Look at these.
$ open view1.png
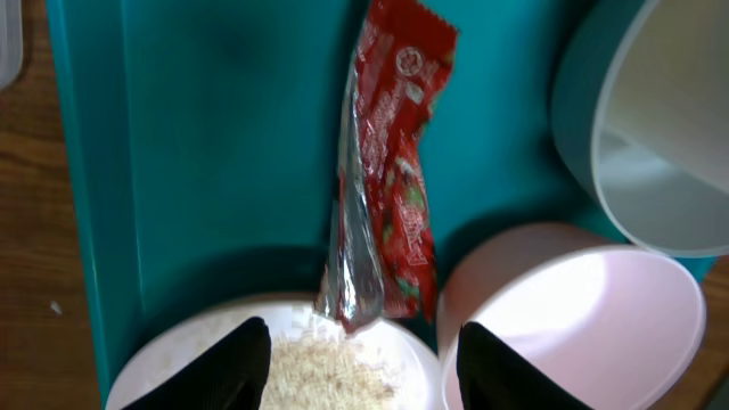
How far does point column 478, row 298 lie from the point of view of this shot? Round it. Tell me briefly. Close to 6 inches.
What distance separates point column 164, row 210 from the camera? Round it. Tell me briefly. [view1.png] I'd say 6 inches.
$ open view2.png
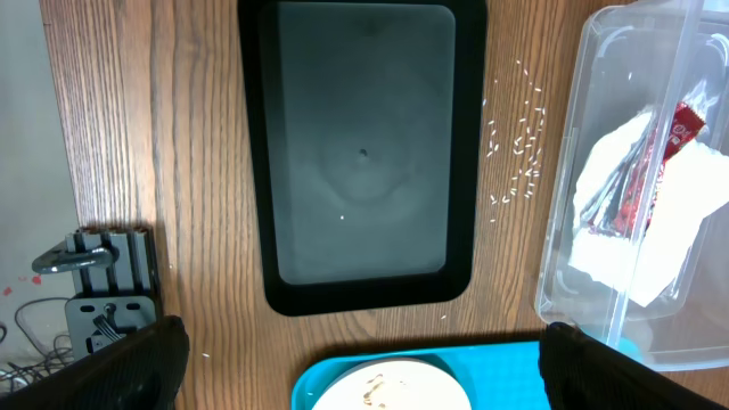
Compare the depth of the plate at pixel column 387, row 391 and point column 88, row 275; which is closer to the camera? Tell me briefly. Should be point column 88, row 275.
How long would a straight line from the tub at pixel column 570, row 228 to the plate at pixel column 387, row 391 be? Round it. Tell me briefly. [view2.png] Approximately 10 inches.
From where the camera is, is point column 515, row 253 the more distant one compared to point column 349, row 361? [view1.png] no
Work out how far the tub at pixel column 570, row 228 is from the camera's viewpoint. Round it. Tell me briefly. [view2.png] Approximately 15 inches.
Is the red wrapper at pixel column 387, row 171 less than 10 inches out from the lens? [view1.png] yes
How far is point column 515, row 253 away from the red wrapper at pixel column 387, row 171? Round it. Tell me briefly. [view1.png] Approximately 3 inches.
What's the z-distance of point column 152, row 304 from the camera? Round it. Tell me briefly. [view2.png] Approximately 12 inches.
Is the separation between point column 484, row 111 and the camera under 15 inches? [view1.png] yes
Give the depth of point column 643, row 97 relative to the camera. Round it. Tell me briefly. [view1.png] Point column 643, row 97 sits about 6 inches away.
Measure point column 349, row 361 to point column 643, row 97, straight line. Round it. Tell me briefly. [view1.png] I'd say 8 inches.
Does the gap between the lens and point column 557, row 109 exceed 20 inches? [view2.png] no
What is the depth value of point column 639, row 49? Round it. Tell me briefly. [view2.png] Depth: 14 inches.
